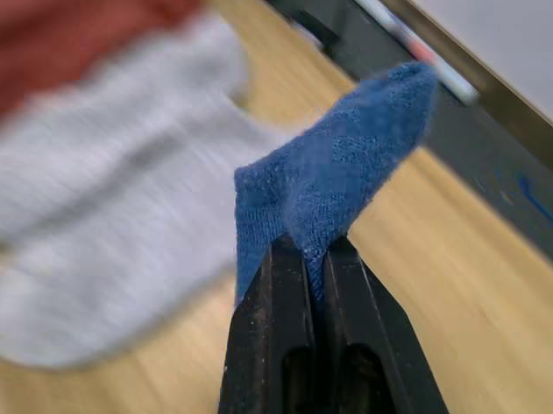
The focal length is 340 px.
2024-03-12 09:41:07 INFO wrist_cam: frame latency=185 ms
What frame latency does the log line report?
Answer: The log line reports a frame latency of 185 ms.
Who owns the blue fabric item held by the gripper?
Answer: Can't tell from the photo.
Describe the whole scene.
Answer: A black gripper holds a piece of blue fabric above a light wood surface. Blurry grey and reddish fabrics lie at the upper left, and a white pen-like object with a red part rests on a dark surface at the upper right.
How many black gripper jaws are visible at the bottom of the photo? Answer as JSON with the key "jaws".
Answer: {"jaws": 2}
How much distance separates the camera from the spot at pixel 329,351?
Answer: 0.065 meters
Determine whether the spot at pixel 120,58 is positioned farther from the camera than the blue sock near 346,171.
Answer: yes
